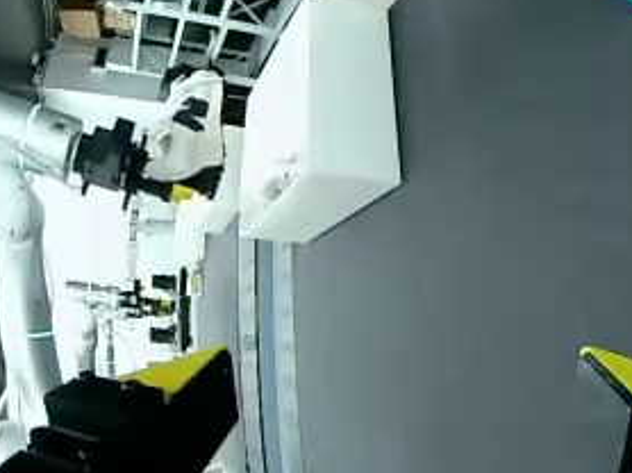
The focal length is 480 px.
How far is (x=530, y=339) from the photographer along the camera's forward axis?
1.332 feet

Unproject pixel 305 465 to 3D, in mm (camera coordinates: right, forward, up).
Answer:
(-40, 962, -498)

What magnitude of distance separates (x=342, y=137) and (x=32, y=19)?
16.565 feet

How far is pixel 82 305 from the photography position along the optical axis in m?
1.637

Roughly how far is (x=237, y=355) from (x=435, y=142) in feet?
4.048

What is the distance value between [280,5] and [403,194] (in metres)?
3.992

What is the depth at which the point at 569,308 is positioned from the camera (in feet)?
1.196

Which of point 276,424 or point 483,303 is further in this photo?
point 276,424

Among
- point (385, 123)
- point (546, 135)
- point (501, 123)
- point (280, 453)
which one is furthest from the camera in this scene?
point (280, 453)

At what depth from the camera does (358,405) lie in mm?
735

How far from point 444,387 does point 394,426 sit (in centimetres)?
13.8

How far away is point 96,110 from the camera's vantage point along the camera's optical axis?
15.217ft

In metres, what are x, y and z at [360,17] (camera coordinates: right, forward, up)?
(0.060, 0.683, 0.339)

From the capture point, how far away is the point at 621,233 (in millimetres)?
318

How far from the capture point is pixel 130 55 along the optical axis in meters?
4.605

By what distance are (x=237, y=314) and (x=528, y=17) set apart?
4.558 feet

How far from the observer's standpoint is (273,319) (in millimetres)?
1256

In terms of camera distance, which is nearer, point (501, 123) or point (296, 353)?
point (501, 123)

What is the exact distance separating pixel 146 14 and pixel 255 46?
1.175 metres

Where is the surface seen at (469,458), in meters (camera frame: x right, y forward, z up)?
(0.159, 0.475, -0.253)

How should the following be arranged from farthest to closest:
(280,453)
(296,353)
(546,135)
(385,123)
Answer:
(280,453), (296,353), (385,123), (546,135)

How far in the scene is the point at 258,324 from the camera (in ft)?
4.561

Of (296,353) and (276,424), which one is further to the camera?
(276,424)
